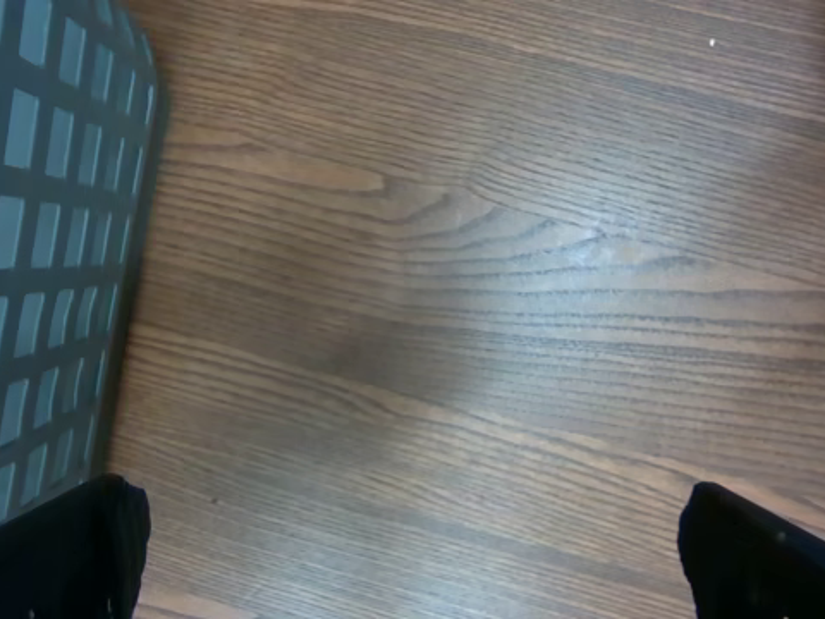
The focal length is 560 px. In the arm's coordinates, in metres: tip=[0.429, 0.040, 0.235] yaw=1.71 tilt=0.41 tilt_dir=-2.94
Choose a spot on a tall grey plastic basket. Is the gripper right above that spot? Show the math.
Tall grey plastic basket: pixel (9, 114)
Going straight down, the gripper lands at: (415, 348)
Gap right in the picture ≈ -0.139 m
Gap up in the picture ≈ 0.096 m
Picture right, in the arm's axes = (cos(yaw), sin(yaw)) = (cos(1.71), sin(1.71)) = (-0.139, 0.990)
Picture up, in the arm's axes = (-sin(yaw), cos(yaw)) = (-0.990, -0.139)
Move = gap right · picture right + gap up · picture up = -0.139 · (-0.139, 0.990) + 0.096 · (-0.990, -0.139) = (-0.076, -0.151) m
Goal = tip + move = (0.429, 0.040) + (-0.076, -0.151) = (0.353, -0.111) m
Length of the move = √((-0.076)² + (-0.151)²) = 0.169 m
Lined up (within 0.02 m)? 0.169 ≥ 0.02, so no
